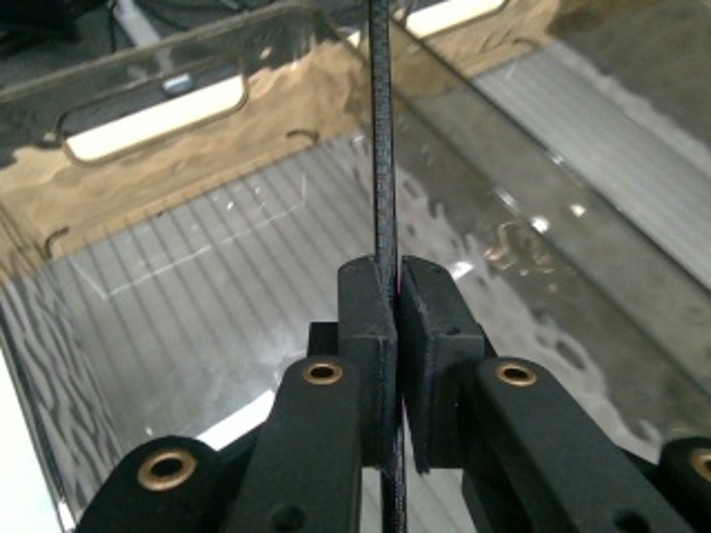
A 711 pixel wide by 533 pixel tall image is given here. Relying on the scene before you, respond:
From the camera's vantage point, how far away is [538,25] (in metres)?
0.321

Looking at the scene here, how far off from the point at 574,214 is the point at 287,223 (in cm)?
12.9

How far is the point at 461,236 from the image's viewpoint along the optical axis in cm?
19.5

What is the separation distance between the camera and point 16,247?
18.0 centimetres

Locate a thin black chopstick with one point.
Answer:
(383, 143)

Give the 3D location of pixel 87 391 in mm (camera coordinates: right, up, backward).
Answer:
(-97, -46, -172)

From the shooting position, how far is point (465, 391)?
0.076m

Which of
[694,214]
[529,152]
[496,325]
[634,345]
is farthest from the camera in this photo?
[694,214]

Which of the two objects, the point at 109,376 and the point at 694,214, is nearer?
the point at 109,376

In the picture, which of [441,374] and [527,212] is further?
[527,212]

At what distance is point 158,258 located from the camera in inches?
8.80

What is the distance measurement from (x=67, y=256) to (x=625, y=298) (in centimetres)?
23.6

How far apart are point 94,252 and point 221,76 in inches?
3.97

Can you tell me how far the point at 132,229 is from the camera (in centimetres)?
23.0

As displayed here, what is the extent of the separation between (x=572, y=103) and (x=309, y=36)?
0.577 ft

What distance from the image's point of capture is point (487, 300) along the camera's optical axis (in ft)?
0.652

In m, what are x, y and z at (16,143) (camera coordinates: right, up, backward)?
(-0.133, 0.048, -0.185)

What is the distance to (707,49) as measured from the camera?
0.256 meters
